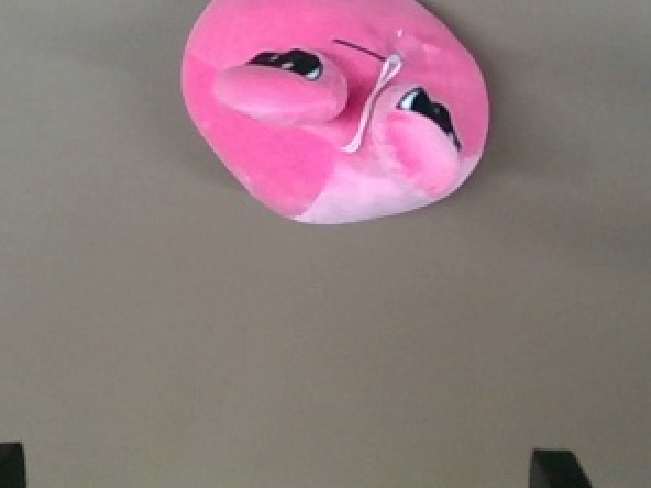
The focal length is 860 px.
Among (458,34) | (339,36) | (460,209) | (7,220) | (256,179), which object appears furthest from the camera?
(7,220)

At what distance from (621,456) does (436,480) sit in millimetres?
142

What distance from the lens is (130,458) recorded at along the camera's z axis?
0.71 meters

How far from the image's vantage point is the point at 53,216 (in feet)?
2.08

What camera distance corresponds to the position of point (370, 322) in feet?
2.09

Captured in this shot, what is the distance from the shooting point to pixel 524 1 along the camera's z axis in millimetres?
538

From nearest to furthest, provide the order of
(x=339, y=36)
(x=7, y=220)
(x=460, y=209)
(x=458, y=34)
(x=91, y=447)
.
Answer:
(x=339, y=36) < (x=458, y=34) < (x=460, y=209) < (x=7, y=220) < (x=91, y=447)

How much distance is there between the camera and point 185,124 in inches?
23.42

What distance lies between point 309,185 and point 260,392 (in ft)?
0.83

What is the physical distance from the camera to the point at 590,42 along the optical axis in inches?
21.39

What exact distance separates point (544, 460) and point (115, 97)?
501mm

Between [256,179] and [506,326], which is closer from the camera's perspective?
[256,179]

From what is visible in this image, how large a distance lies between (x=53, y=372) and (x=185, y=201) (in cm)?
18.8

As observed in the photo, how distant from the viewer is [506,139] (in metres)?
0.57

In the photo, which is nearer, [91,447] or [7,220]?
[7,220]

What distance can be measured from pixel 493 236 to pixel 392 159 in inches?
8.32

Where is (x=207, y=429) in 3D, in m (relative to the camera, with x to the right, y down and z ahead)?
(-0.093, 0.147, 0.690)

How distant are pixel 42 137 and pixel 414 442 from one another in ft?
1.19

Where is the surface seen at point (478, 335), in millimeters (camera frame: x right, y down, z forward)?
(112, 66, 632)

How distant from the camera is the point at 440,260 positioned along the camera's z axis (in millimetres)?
613

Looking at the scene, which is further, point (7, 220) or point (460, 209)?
point (7, 220)

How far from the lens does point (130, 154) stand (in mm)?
608

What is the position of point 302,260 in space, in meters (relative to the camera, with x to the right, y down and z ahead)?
(-0.017, 0.011, 0.626)
